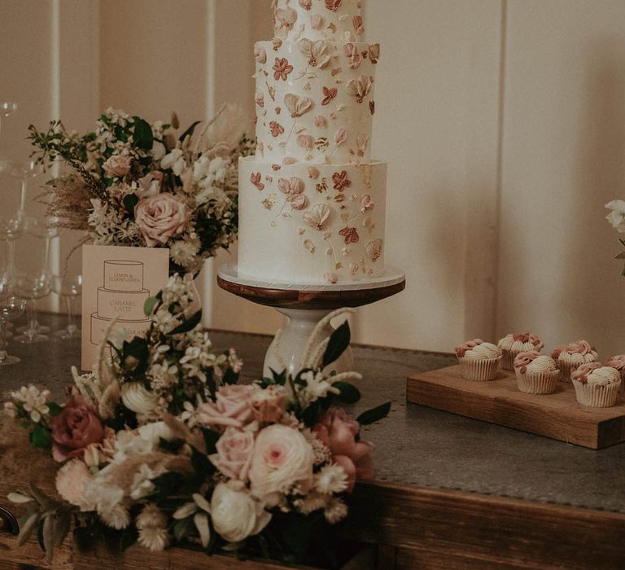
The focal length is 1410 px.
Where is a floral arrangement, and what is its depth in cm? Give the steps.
Pixel: (196, 445)
Endpoints: (33, 445), (365, 441)
Span in the image = √((365 − 33)² + (445 − 441)²) = 332 px
Physical span ≈ 40.3 cm
Distance from the camera = focal length × physical span ÷ span in the image = 1410 × 40.3 ÷ 332 = 171.2 cm
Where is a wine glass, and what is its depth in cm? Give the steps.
Pixel: (33, 274)
Endpoints: (30, 343), (35, 219)
Span in the image = √((35 − 30)² + (343 − 219)²) = 124 px
Physical span ≈ 22.2 cm
Distance from the camera = focal length × physical span ÷ span in the image = 1410 × 22.2 ÷ 124 = 252.4 cm
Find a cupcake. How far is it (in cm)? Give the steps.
Pixel: (573, 357)
Endpoints: (557, 366), (592, 347)
Span in the image = √((592 − 557)² + (366 − 347)²) = 40 px
Physical span ≈ 5.9 cm
Distance from the camera = focal length × physical span ÷ span in the image = 1410 × 5.9 ÷ 40 = 208.0 cm
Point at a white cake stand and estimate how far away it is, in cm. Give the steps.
Pixel: (307, 309)
Endpoints: (222, 288), (404, 287)
Span in the image = √((404 − 222)² + (288 − 287)²) = 182 px
Physical span ≈ 26.9 cm
Distance from the camera = focal length × physical span ÷ span in the image = 1410 × 26.9 ÷ 182 = 208.4 cm
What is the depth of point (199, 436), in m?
1.698
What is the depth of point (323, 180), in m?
2.048
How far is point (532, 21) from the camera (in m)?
2.523
